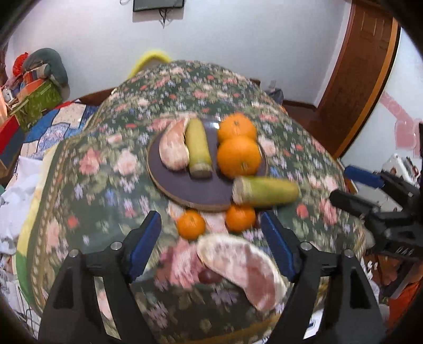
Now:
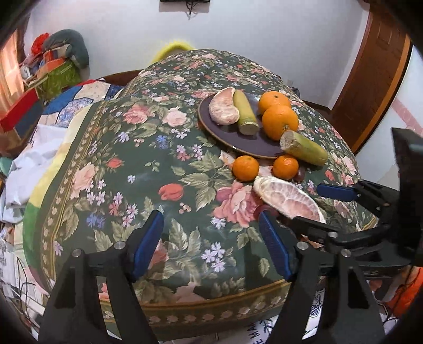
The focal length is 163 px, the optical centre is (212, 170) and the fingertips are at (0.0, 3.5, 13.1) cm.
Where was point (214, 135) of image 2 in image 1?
[159, 186]
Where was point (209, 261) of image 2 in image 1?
[154, 317]
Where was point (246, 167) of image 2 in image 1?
[189, 229]
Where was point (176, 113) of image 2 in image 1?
[127, 157]
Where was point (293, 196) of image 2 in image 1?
[241, 258]
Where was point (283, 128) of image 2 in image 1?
[240, 167]
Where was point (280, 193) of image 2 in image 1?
[225, 256]
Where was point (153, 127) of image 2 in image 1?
[105, 178]
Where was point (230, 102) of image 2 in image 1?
[181, 140]
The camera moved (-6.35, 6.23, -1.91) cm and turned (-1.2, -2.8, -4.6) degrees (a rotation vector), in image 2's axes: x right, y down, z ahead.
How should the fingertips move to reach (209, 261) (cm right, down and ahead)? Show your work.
Match in image 1: (154, 317)
Lens distortion: too large to triangulate
Depth by eye ≈ 13.3 cm
Right of the camera ≈ -0.2 cm
Down from the camera ≈ 8.3 cm
Offset = (right, down, depth) - fingertips = (-0.2, 8.3, 13.3) - (0.0, 3.5, 13.1) = (-0.2, 4.8, 0.2) cm
Between the fingers? no
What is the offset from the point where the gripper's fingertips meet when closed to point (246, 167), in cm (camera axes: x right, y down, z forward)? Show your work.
Match in image 1: (189, 229)
Lens distortion: small
Without the rotation = (189, 229) rotated by (1.2, 2.8, 4.6) degrees = (193, 223)
Disparity in y = 223 - 167 = 56 px
Pixels from centre = 223 - 170 = 53 px
Depth = (focal length * move down - pixels from centre * move ahead) / disparity = (163 * 6.23 - 53 * (-1.91)) / 56 = (1015.49 - (-101.23)) / 56 = 1116.72 / 56 = 19.9 cm
Right of the camera = (x - centre x) * depth / focal length = (246 - 212) * 19.9 / 163 = 4.2 cm
Down from the camera = (y - centre y) * depth / focal length = (167 - 170) * 19.9 / 163 = -0.4 cm
Offset = (right, down, depth) - fingertips = (4.2, -0.4, 19.9) - (0.0, 3.5, 13.1) = (4.2, -3.9, 6.8) cm
Between the fingers? no
